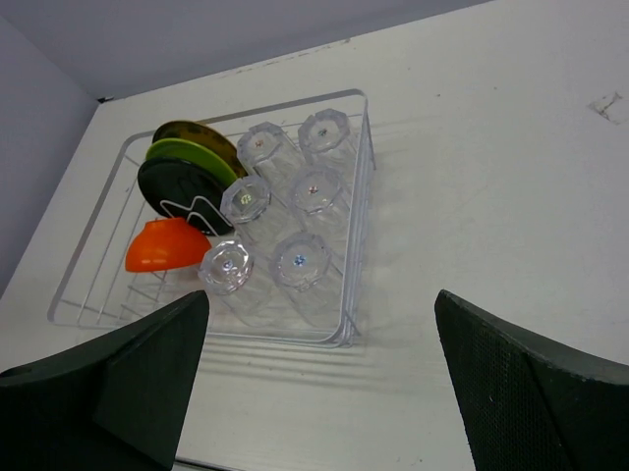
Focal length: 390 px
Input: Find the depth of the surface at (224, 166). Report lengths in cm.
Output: Measured from the camera, the surface at (224, 166) is 50.8 cm away.
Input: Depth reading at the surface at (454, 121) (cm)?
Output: The camera is separated from the surface at (454, 121) by 52.7 cm.
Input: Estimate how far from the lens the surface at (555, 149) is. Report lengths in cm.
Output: The estimated depth of the surface at (555, 149) from the camera is 45.3 cm.
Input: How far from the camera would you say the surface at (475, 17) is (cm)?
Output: The surface at (475, 17) appears at a camera distance of 60.6 cm.
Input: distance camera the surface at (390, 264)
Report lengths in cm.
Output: The camera sees the surface at (390, 264) at a depth of 46.7 cm.
